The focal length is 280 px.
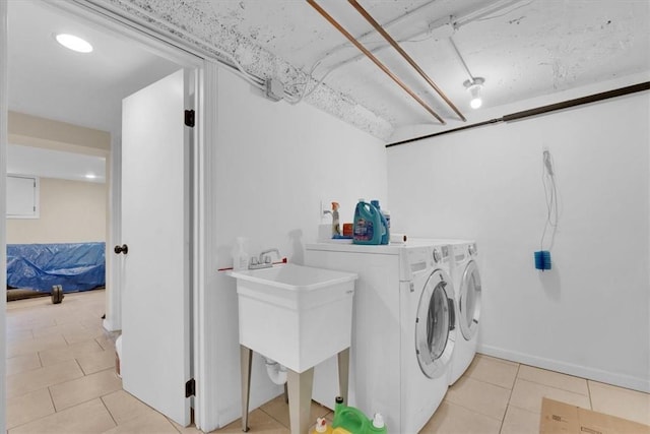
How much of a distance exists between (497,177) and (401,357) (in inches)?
74.7

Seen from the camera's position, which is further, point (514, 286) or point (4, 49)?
point (514, 286)

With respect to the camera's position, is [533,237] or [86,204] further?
[86,204]

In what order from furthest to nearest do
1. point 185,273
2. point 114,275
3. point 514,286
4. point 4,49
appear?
point 114,275 → point 514,286 → point 185,273 → point 4,49

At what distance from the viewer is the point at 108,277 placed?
3.16m

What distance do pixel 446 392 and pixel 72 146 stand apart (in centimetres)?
408

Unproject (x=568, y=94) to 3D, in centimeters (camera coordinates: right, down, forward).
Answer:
(193, -98, 225)

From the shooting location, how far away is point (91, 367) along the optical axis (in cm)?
222

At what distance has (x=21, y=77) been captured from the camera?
6.72 ft

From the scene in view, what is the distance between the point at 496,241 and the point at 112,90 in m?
3.47

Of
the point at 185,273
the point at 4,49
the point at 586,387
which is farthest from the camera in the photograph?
the point at 586,387

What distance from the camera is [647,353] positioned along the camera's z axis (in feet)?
6.40

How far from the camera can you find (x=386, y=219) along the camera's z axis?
6.12 feet

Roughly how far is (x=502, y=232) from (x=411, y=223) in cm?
82

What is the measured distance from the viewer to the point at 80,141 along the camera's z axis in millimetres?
2990

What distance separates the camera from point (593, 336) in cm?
212

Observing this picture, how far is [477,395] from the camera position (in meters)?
1.88

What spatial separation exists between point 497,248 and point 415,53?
176 cm

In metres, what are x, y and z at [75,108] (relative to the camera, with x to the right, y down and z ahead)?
(-2.26, -0.99, 2.57)

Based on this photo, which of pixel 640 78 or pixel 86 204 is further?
pixel 86 204

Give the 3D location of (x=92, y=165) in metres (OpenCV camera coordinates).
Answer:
(-4.03, -0.90, 4.92)

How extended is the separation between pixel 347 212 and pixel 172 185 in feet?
4.80

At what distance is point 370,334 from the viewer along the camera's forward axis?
1574 mm
